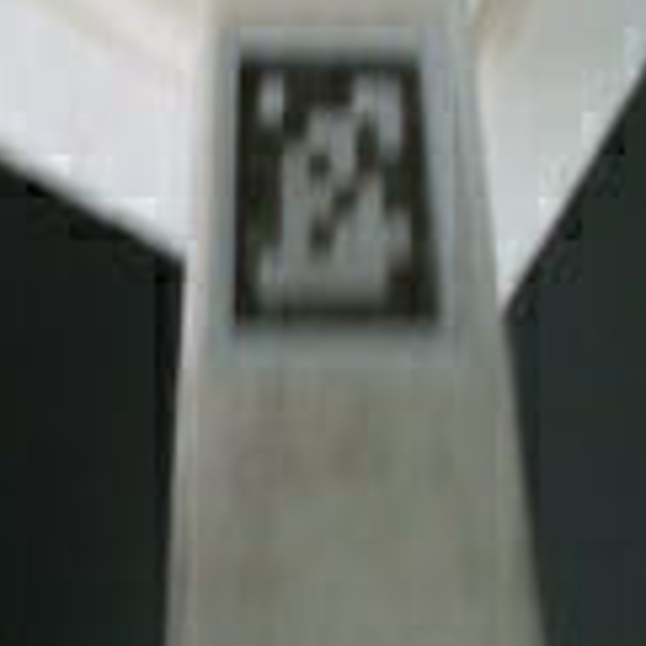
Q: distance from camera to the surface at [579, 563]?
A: 25.2 centimeters.
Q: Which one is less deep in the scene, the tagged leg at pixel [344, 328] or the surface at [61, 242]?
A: The tagged leg at pixel [344, 328].
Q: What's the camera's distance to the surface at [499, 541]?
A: 7.2 centimeters.
